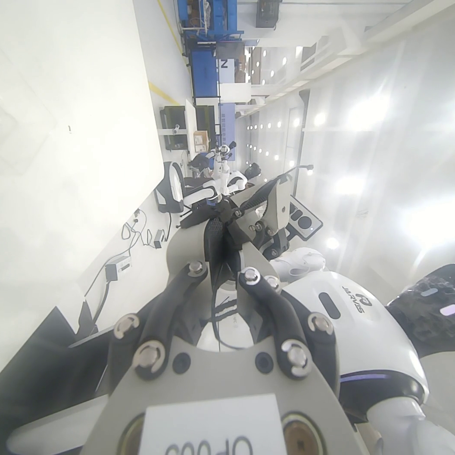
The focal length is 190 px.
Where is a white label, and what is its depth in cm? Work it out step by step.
Location: (243, 425)
Opposite edges: (144, 424), (280, 424)
Apparent size = 280 - 144 = 136 px
True size: about 3.5 cm
Distance = focal length * true size / apparent size = 190 * 3.5 / 136 = 4.9 cm
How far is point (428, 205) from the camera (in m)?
2.82
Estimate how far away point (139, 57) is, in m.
0.64
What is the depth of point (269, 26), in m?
4.26
